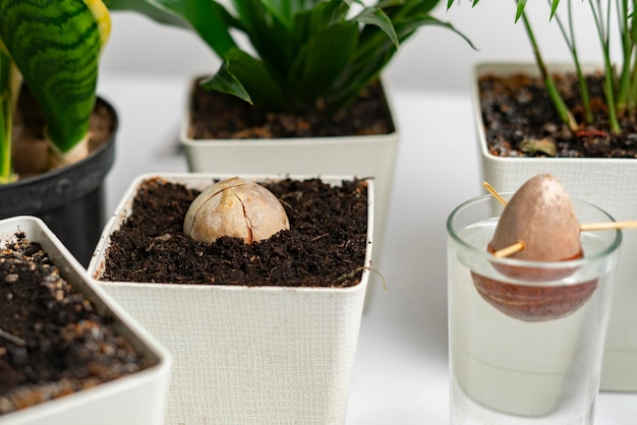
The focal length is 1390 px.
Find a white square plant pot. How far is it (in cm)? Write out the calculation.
Location: (303, 160)
Endpoints: (179, 137), (393, 174)
Size in pixels = √((393 - 179)² + (174 - 137)²) = 217 px
Physical size ≈ 9.6 cm
Distance = focal length · physical size / size in pixels = 1390 · 9.6 / 217 = 61.5 cm
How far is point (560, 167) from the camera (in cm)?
55.3
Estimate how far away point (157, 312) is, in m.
0.506
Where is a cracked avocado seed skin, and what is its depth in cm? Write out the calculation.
Location: (235, 213)
Endpoints: (186, 215), (284, 210)
Size in pixels = √((284 - 186)² + (215 - 210)²) = 98 px
Physical size ≈ 3.8 cm
Distance = focal length · physical size / size in pixels = 1390 · 3.8 / 98 = 53.9 cm
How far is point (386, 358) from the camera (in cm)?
61.5
